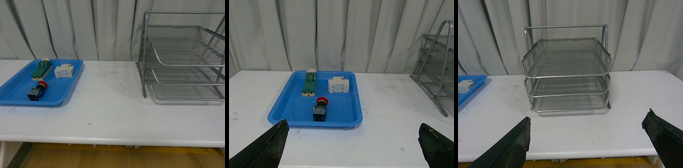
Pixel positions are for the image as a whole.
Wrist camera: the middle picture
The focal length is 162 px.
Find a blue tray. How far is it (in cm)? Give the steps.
Position in the image: (292, 105)
Edges: (278, 97), (359, 101)
Span in the image = sqrt((359 - 278)**2 + (101 - 97)**2) = 81 px
True span ~ 26.5 cm
Depth = focal length * true span / span in the image = 162 * 26.5 / 81 = 53.0 cm
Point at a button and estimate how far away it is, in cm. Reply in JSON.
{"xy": [320, 109], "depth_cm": 47.4}
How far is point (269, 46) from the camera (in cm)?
67.1
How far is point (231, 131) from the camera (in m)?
0.440
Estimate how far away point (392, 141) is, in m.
0.422
